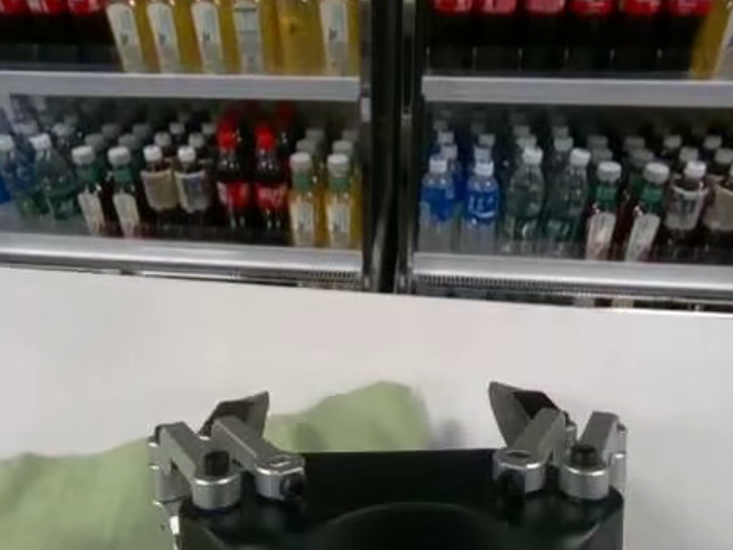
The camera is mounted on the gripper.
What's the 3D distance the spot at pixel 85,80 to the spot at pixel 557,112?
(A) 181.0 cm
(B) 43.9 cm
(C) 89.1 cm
C
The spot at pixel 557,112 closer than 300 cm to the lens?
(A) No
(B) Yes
B
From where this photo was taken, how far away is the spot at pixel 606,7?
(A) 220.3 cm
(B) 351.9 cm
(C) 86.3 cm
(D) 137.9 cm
C
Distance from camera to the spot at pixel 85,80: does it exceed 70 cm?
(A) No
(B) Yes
B
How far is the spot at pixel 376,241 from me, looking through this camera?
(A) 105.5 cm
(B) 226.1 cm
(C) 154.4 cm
A
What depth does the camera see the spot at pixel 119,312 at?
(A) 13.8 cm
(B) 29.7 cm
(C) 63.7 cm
B
